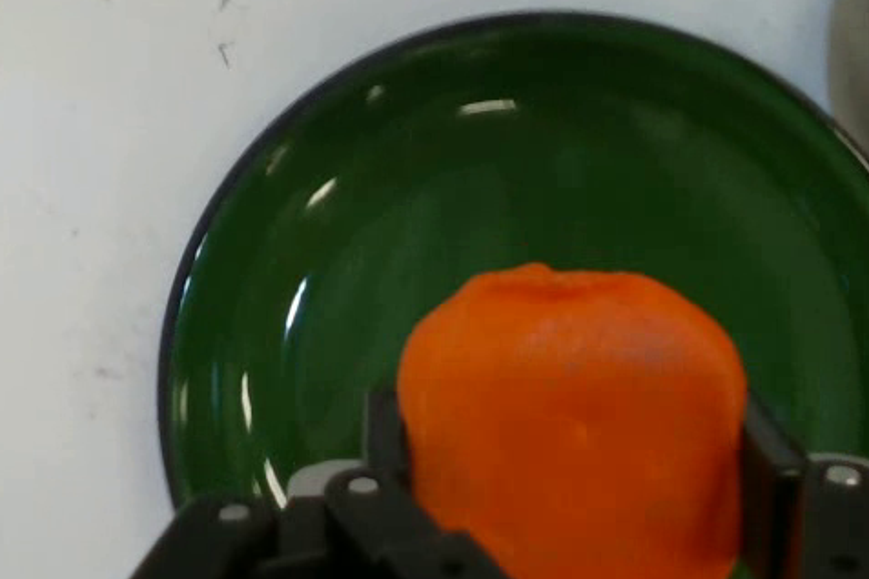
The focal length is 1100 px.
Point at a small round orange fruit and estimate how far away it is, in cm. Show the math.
Position in the image: (572, 426)
Opposite edges: (407, 437), (740, 437)
Apparent size = 740 - 407 = 333 px
True size ≈ 4.9 cm
Depth = focal length * true size / apparent size = 1100 * 4.9 / 333 = 16.2 cm
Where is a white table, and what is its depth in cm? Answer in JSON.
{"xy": [135, 28], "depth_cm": 39.8}
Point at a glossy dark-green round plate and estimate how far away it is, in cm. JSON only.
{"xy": [317, 264], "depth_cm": 35.5}
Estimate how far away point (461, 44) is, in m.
0.338
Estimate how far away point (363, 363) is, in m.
0.350
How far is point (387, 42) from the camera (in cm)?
37.5
